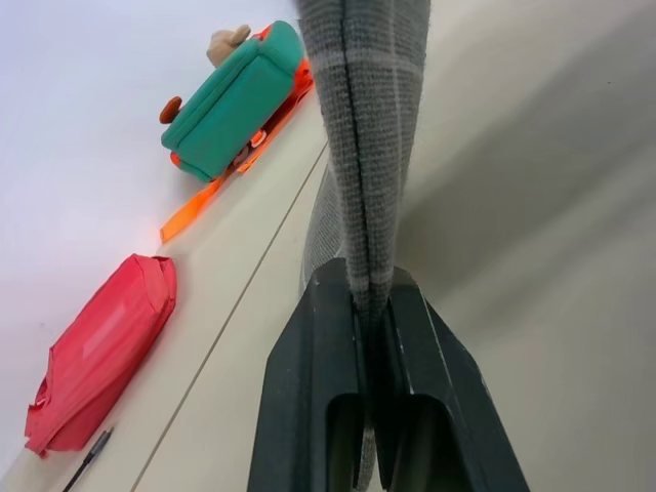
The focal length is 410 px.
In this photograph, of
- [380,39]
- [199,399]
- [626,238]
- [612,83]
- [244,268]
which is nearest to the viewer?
[380,39]

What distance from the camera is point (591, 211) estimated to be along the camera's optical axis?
0.433 ft

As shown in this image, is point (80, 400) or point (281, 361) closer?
point (281, 361)

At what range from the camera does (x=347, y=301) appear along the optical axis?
0.07 meters

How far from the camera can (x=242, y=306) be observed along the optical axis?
1.008ft

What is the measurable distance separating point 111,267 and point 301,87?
39.1cm

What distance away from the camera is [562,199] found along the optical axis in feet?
0.47

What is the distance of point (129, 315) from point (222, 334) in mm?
182

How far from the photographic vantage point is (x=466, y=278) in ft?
0.51

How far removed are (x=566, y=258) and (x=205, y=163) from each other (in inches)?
20.36

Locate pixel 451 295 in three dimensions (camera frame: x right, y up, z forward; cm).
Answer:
(4.9, -1.7, 15.5)

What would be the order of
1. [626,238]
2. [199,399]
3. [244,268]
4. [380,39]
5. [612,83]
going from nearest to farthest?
[380,39], [626,238], [612,83], [199,399], [244,268]

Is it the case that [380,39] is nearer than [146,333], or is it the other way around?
[380,39]

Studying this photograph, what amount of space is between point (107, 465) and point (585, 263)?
35.7cm

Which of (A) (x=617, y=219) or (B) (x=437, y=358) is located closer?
(B) (x=437, y=358)

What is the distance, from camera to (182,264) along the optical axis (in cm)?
50.2

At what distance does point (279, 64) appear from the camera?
20.00 inches

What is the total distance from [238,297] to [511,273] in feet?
0.75

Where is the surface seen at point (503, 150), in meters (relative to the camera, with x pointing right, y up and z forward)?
(0.083, 0.047, 0.186)

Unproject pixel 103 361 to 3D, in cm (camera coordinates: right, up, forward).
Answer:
(-21.2, -10.6, 38.8)

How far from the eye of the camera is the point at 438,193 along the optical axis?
20.4 cm

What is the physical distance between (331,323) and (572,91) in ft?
0.57

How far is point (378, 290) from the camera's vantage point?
0.223ft
